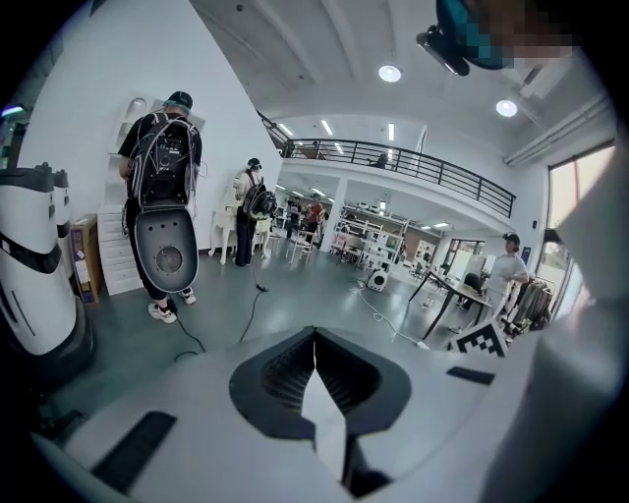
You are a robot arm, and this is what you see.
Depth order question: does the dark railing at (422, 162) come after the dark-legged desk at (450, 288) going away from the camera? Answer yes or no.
yes
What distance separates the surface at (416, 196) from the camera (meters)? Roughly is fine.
3.62 m
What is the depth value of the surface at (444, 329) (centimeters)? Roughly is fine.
190 cm
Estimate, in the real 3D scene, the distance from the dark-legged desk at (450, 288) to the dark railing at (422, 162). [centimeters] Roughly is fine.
424 cm
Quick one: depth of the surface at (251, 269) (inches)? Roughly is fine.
91 in
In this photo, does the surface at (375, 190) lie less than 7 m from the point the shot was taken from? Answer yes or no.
yes
